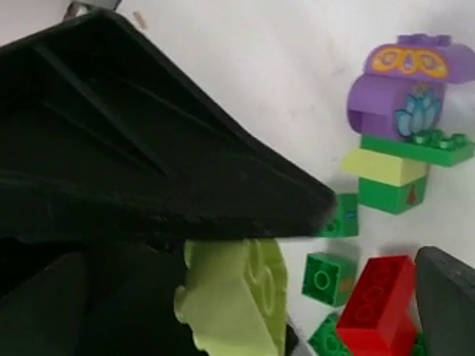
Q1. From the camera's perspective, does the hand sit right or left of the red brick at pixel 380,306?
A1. left

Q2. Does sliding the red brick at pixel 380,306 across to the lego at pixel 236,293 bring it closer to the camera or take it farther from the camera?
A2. closer

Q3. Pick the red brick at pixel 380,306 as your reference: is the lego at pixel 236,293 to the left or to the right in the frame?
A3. left

